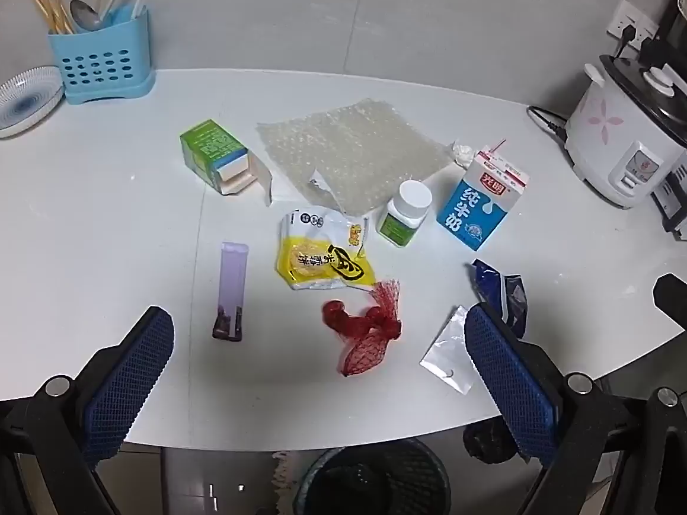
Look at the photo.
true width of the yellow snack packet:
88 mm
